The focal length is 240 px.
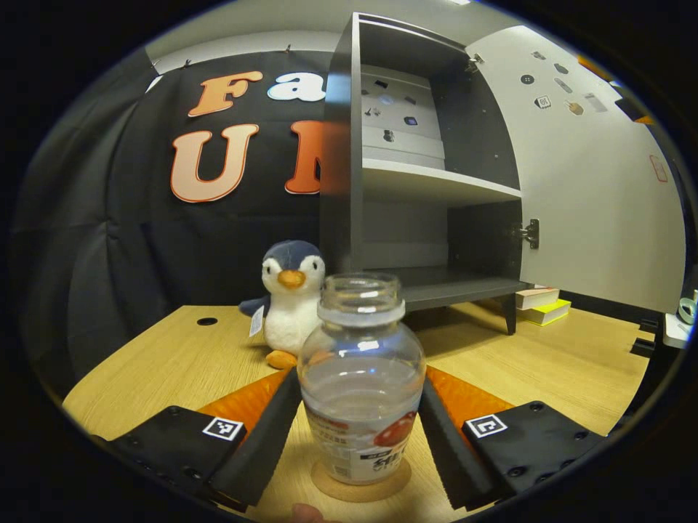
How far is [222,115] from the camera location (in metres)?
0.578

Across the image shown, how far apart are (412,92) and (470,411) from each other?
2.914 feet

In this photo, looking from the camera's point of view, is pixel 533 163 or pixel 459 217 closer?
pixel 533 163

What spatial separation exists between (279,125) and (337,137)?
45.8 cm

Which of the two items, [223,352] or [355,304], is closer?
[355,304]

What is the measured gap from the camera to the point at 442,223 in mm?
600

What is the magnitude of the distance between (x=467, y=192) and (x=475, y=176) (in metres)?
0.186

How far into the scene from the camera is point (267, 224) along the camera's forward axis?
66.2 centimetres

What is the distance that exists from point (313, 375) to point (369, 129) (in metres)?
0.643

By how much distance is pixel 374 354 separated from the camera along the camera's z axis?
9.5 centimetres

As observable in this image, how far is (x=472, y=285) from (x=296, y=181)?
0.573 metres

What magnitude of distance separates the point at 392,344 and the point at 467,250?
0.524 meters

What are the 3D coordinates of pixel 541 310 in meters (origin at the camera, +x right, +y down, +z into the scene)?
(0.481, 0.137, 0.422)

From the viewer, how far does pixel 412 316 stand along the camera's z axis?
56.5 cm

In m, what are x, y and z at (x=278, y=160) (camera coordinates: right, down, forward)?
(-0.221, -0.363, 0.645)

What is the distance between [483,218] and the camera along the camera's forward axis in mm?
470

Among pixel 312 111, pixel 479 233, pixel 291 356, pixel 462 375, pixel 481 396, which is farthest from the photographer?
pixel 312 111

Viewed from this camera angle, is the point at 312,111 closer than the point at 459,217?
No

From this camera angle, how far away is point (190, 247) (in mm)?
620

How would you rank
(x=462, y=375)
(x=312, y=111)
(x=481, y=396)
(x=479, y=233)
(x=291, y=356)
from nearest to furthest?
1. (x=481, y=396)
2. (x=462, y=375)
3. (x=291, y=356)
4. (x=479, y=233)
5. (x=312, y=111)

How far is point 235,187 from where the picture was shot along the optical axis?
62.5cm

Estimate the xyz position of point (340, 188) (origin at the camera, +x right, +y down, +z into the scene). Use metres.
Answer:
(-0.012, -0.120, 0.322)

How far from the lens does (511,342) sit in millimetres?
369
